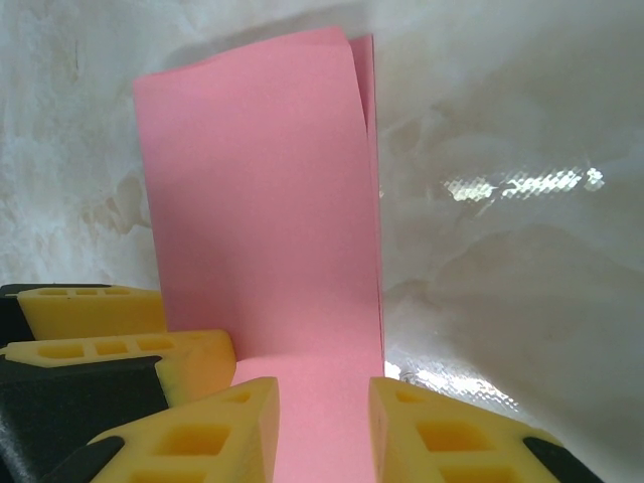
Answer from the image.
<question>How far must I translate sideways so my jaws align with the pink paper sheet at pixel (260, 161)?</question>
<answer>Approximately 0.8 inches to the left.</answer>
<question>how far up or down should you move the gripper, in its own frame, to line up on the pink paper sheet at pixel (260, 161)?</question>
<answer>Move 1.6 inches up.</answer>
